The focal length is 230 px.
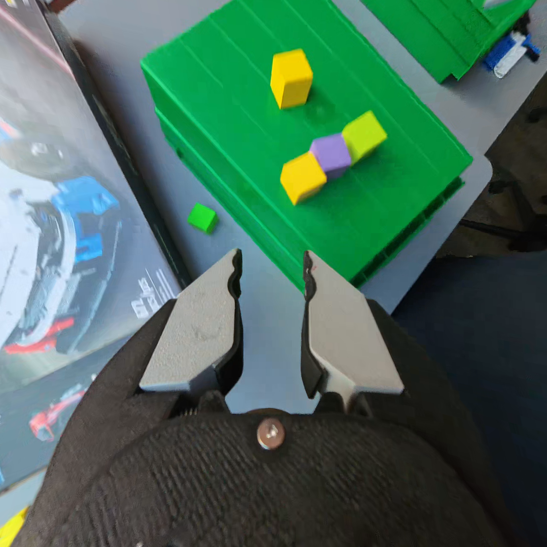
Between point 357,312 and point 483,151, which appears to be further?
point 483,151

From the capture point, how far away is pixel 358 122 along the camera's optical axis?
184 mm

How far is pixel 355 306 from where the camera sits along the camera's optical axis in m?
0.090

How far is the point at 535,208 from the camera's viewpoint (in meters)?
1.280

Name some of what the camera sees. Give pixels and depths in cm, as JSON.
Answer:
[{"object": "purple cube", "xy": [331, 155], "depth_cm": 18.0}, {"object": "lone yellow cube", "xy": [291, 78], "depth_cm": 18.0}, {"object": "small green cube", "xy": [202, 218], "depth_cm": 26.7}, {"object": "green box", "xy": [237, 118], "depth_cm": 20.1}, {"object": "grey table", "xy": [266, 325], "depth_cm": 28.9}, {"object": "lime cube", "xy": [365, 138], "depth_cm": 18.4}]

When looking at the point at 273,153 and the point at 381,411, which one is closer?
the point at 381,411

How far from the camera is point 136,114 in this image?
0.963 ft

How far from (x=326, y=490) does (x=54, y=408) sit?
0.253 meters

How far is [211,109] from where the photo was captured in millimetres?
199

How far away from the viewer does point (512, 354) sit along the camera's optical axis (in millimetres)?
186

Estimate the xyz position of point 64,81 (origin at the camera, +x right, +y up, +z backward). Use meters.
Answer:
(-0.197, 0.181, -0.216)

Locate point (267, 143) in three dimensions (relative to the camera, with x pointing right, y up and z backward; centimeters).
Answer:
(-0.5, 11.4, -20.1)

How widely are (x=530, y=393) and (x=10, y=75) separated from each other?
0.511 metres

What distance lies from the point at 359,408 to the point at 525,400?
0.658 feet

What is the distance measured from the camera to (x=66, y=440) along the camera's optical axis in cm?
5.2

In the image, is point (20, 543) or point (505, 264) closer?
point (20, 543)

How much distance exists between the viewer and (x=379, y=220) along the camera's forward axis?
20.7cm

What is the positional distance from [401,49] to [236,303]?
1.950 ft
